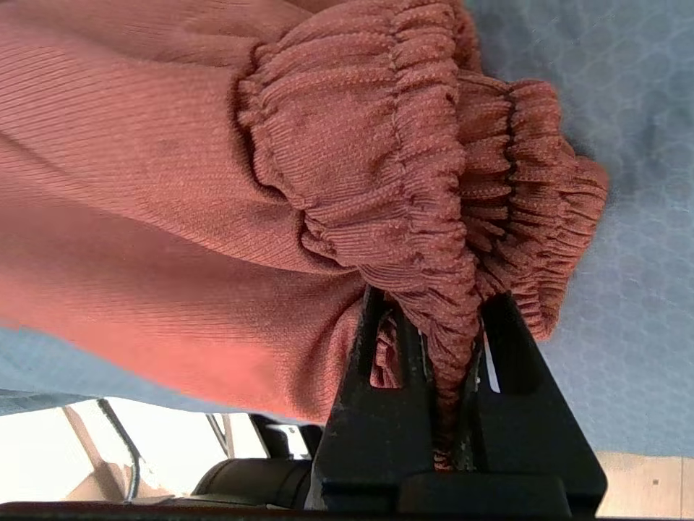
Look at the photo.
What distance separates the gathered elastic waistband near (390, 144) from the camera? 0.087 meters
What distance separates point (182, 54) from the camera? 0.109 meters
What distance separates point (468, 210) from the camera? 0.101 meters
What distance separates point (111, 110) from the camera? 0.110 meters
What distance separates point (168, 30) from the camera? 0.113 meters
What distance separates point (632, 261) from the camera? 0.128 meters
